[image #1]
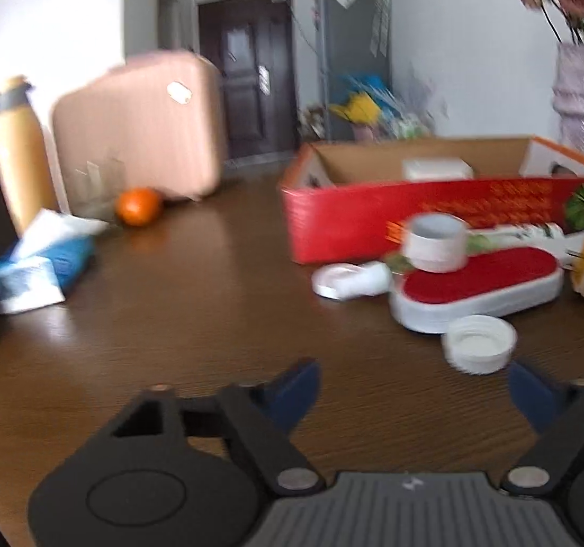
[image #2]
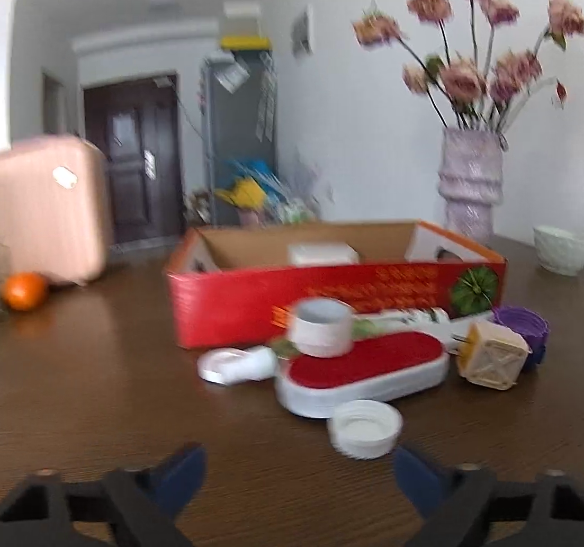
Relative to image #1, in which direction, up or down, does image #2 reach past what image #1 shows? Up.
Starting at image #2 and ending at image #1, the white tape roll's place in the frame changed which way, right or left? Right.
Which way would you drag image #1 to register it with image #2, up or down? Down.
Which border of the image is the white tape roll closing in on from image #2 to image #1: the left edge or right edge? Right edge.
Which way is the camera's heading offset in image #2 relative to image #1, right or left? Right.
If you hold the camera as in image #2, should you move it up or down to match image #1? Down.
